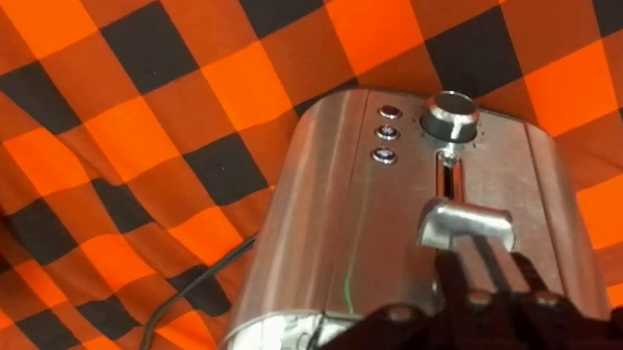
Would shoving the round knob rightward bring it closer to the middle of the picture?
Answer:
No.
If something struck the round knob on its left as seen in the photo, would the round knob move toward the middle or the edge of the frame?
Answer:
The edge.
